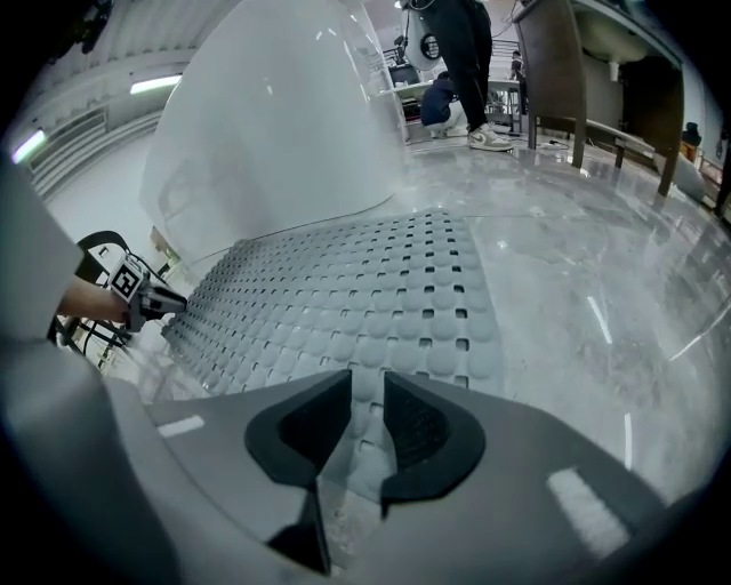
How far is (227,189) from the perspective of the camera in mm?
378

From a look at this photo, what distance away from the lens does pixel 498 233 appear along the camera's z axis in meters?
0.194

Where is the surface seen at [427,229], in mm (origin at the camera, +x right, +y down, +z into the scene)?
(74, -72, 205)

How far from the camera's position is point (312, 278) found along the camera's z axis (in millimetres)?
194

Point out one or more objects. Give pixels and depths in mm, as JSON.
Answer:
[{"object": "mat", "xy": [343, 297], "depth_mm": 158}]

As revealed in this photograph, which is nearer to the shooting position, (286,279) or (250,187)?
(286,279)

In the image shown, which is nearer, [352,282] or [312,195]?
[352,282]

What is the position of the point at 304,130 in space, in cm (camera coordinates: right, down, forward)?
(-12.7, -30.6, 25.7)

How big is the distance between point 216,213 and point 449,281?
0.721m

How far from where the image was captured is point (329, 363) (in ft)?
0.411

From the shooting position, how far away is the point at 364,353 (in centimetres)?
12.4

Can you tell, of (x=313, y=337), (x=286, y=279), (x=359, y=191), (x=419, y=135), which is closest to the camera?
(x=313, y=337)

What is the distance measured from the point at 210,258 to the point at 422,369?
2.996ft

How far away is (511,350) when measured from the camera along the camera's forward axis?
3.97 inches

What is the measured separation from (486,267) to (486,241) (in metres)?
0.052

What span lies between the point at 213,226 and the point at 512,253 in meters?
0.858

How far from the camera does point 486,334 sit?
0.113 meters

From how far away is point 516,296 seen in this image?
128 mm
